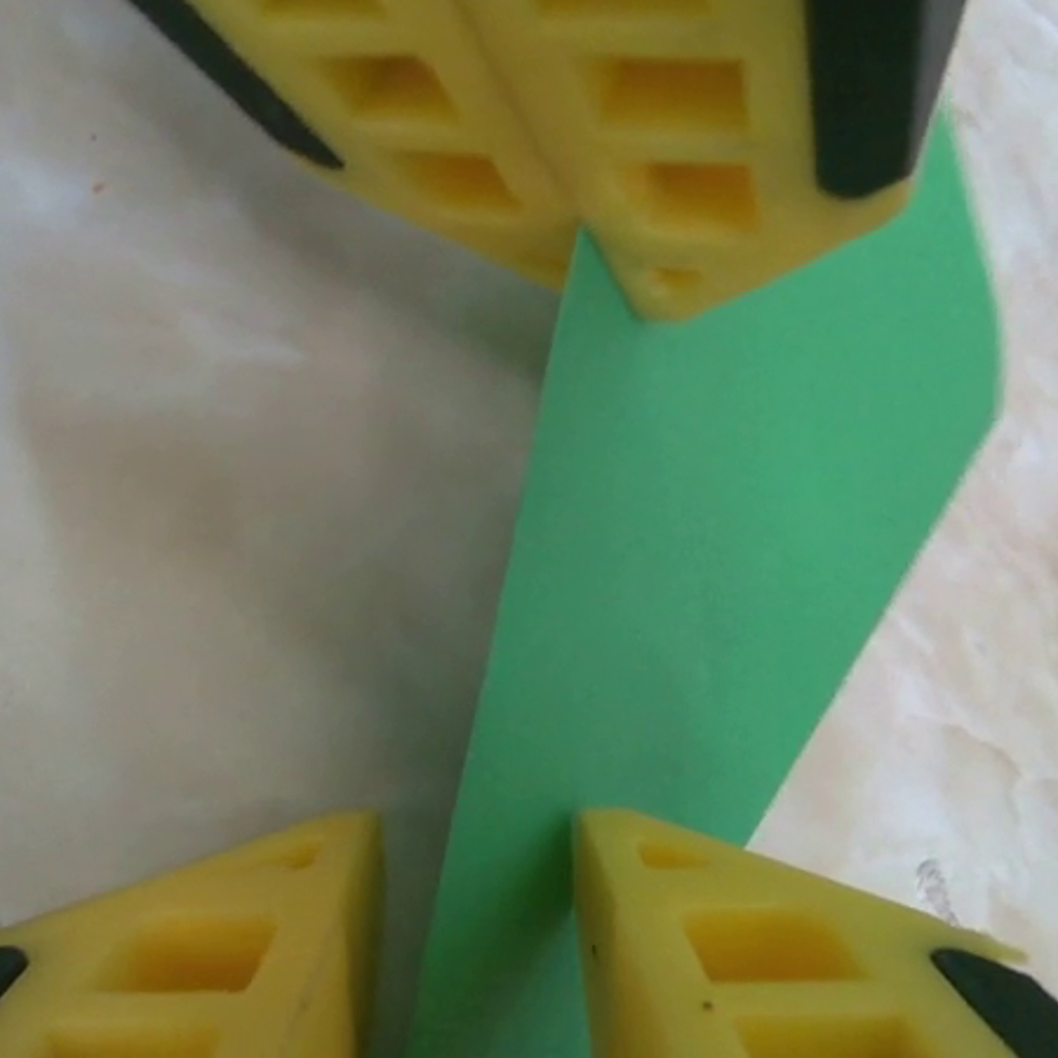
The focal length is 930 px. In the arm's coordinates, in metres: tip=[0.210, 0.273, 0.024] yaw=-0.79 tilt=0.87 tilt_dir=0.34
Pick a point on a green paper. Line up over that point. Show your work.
Green paper: at (802, 504)
Spot straight below the gripper: (484, 853)
Error right in the image: about 0.054 m
Error up in the image: about 0.046 m
Image right, in the arm's axes = (cos(yaw), sin(yaw)) = (cos(-0.79), sin(-0.79)) = (0.704, -0.710)
Image up, in the arm's axes = (-sin(yaw), cos(yaw)) = (0.710, 0.704)
Move = error right * image right + error up * image up = 0.054 * (0.704, -0.710) + 0.046 * (0.710, 0.704) = (0.071, -0.006) m
New position = tip + move = (0.210, 0.273) + (0.071, -0.006) = (0.281, 0.267) m
Distance to move = sqrt(0.071^2 + (-0.006)^2) = 0.071 m
Lined up before the move (within 0.02 m)? 0.071 >= 0.02, so no
